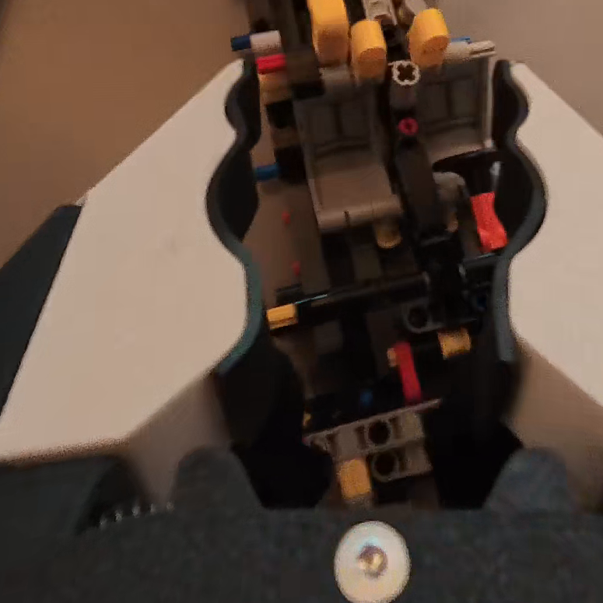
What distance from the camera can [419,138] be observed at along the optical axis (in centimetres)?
16.2

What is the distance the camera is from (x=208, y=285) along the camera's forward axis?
0.08 meters

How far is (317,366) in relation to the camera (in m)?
0.20

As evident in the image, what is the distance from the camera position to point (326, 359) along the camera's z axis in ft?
0.65

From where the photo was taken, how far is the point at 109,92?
0.703ft
